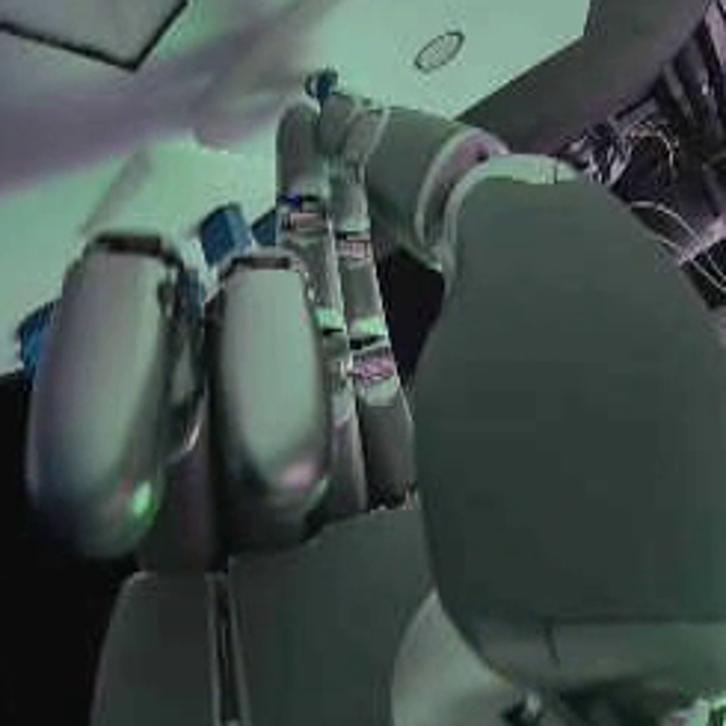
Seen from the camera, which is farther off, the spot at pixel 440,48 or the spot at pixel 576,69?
spot at pixel 576,69
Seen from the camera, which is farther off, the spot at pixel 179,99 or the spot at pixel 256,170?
spot at pixel 256,170
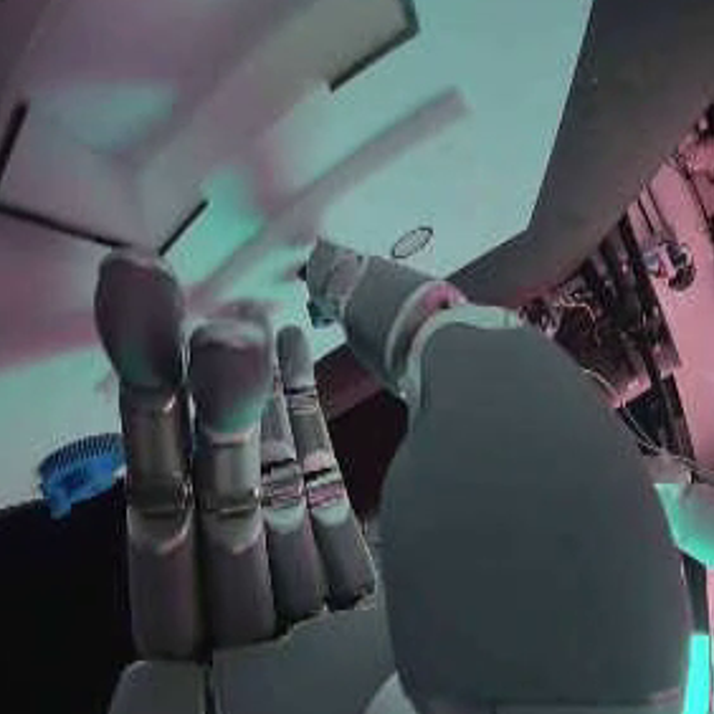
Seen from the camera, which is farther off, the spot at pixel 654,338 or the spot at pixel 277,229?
spot at pixel 654,338
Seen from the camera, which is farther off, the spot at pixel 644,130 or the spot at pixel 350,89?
spot at pixel 644,130
